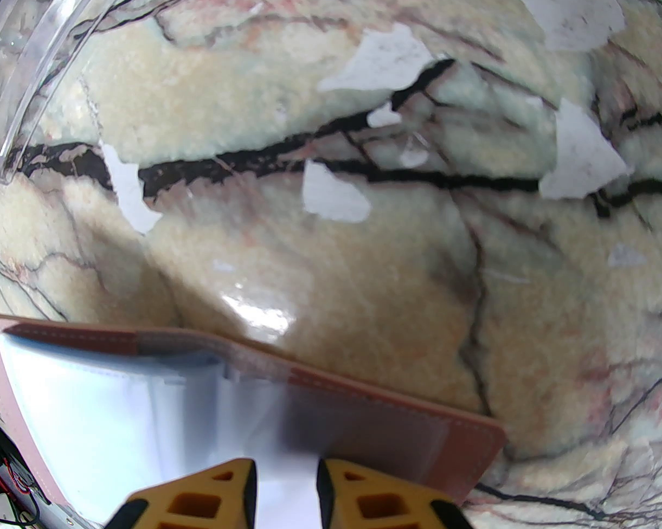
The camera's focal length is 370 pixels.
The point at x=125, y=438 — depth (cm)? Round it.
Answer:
8
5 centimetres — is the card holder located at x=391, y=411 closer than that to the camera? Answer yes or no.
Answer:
no
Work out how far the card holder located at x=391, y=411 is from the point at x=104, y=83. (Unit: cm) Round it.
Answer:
12
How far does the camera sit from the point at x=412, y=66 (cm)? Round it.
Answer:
6
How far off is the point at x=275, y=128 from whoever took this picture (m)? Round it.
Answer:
0.07
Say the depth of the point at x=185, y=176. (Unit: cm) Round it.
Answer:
8
